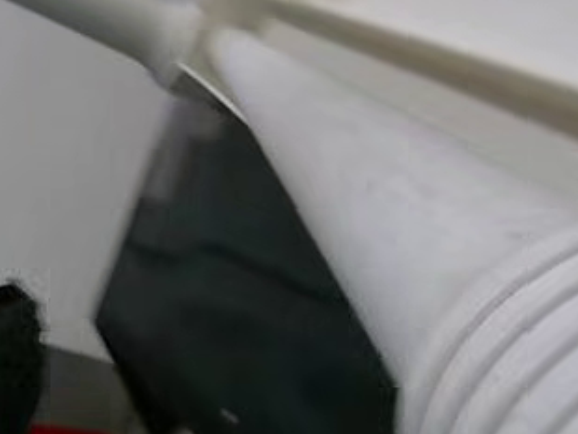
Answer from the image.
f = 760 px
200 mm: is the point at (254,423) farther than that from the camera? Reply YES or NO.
YES
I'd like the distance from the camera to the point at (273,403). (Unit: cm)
30.6 cm
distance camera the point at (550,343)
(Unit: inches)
3.2 in
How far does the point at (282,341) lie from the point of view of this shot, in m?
0.320 m
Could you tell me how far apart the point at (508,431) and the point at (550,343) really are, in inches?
0.4 in
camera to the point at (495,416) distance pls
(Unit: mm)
79 mm
